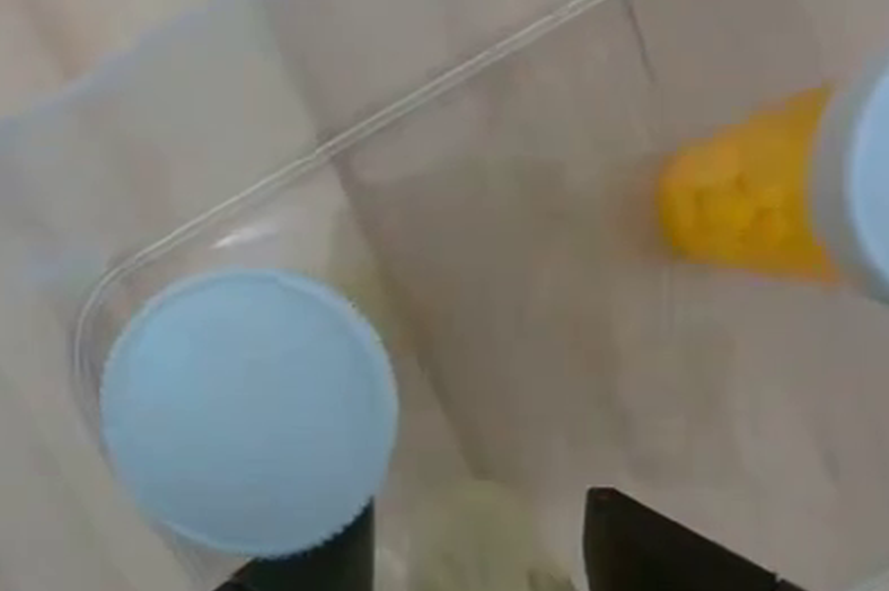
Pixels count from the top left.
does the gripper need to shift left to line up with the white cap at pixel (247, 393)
Yes.
